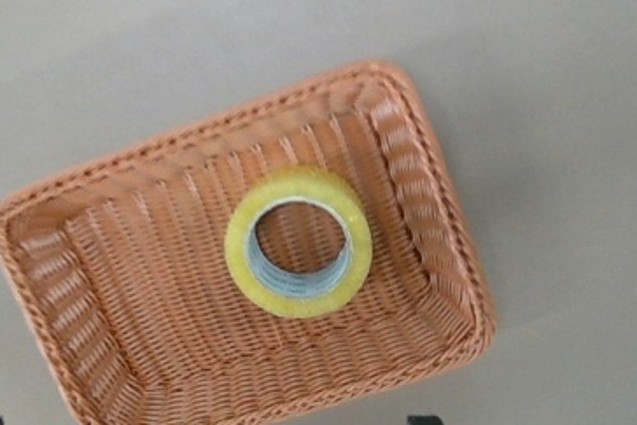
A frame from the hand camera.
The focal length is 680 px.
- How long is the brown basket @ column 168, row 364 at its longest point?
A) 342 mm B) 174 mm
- A)
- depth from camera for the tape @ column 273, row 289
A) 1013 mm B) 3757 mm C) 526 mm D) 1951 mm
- C)
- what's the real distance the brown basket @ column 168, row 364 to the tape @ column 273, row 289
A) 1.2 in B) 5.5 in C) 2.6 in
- B)
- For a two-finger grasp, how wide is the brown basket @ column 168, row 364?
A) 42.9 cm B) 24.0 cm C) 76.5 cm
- B)
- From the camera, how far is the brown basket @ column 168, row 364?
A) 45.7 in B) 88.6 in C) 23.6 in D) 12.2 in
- C)
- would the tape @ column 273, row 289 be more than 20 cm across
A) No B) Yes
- A)
